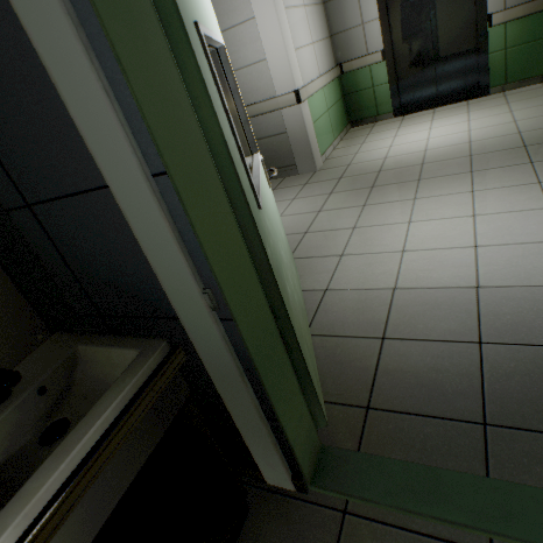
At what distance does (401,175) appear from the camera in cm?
436

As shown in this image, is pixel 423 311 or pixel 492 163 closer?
pixel 423 311

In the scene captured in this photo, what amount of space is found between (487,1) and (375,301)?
18.6 ft

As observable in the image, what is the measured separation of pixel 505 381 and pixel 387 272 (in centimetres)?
117

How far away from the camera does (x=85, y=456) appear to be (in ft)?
2.88

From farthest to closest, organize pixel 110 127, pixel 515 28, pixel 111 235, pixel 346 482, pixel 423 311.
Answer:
pixel 515 28 → pixel 423 311 → pixel 346 482 → pixel 111 235 → pixel 110 127

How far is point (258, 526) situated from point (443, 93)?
7.08 metres

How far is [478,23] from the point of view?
5.67 meters

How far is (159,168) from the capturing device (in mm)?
945

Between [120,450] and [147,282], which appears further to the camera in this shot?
[147,282]

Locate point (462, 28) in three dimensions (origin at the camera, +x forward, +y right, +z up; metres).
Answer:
(5.88, 2.99, 3.83)

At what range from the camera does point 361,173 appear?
4.86 metres

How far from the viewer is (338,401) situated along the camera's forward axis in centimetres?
197

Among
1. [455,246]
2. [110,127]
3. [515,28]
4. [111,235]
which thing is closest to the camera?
[110,127]

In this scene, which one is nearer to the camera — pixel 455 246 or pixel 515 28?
pixel 455 246

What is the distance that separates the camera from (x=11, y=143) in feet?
3.63

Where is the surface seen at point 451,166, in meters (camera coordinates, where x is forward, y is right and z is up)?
(4.14, 1.98, 1.17)

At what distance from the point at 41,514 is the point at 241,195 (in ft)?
3.21

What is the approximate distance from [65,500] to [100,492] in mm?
151

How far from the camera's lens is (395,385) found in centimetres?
195

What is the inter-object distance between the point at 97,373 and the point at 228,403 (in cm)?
50

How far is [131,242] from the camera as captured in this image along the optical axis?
115 cm

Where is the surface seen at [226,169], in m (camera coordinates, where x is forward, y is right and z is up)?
(1.21, -0.15, 0.33)
